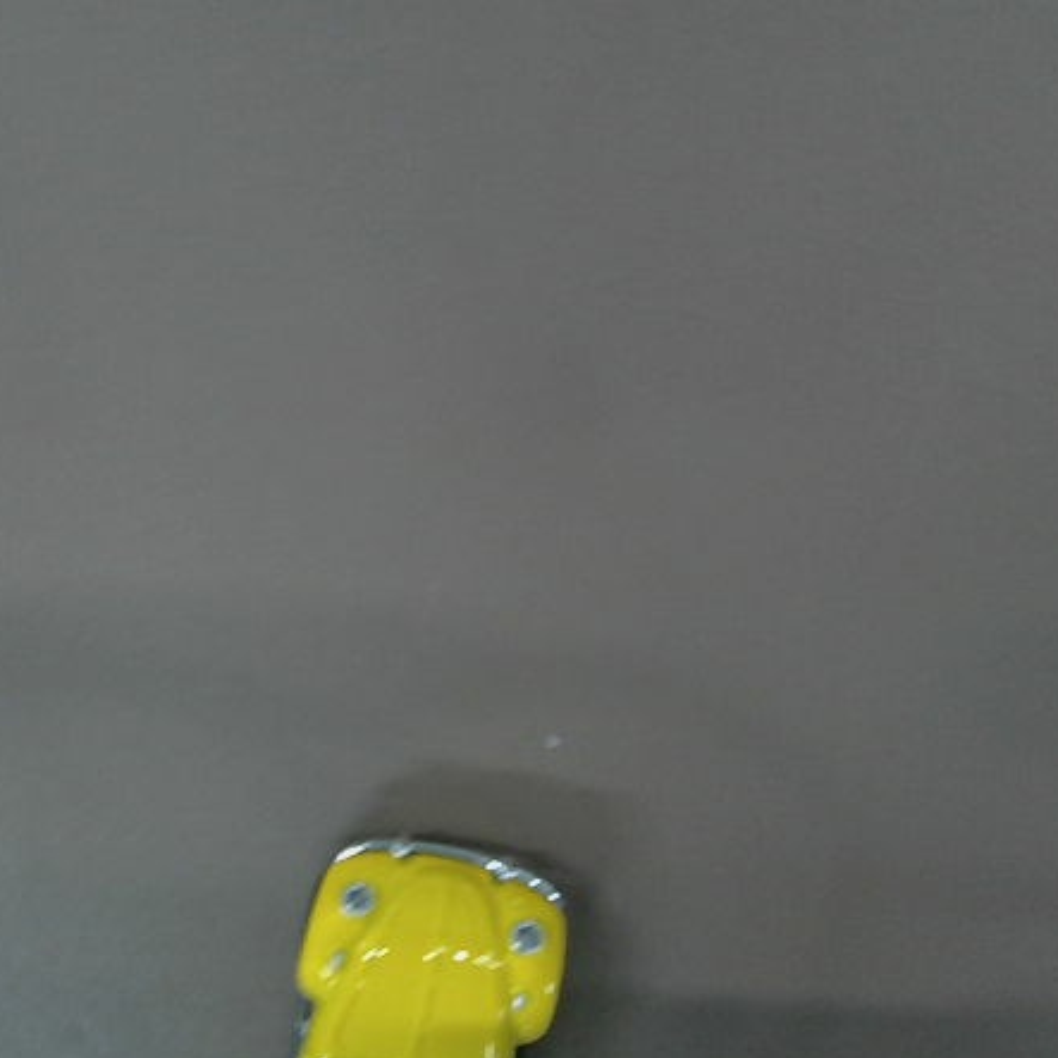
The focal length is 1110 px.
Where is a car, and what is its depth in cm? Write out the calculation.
Location: (433, 937)
Edges: (297, 983), (549, 1022)
Apparent size = √((549 − 297)² + (1022 − 983)²) = 255 px
Physical size ≈ 5.3 cm
Distance = focal length × physical size ÷ apparent size = 1110 × 5.3 ÷ 255 = 23.1 cm
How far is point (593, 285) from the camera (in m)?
0.198
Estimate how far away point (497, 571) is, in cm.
21.8
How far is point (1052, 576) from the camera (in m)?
0.209
